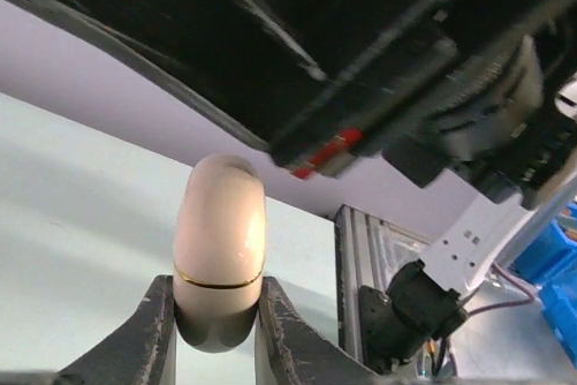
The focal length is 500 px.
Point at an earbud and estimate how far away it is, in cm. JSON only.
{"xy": [219, 240], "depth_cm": 11.4}
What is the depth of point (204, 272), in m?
0.115
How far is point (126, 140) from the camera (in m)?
0.882
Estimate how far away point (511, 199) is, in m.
0.468
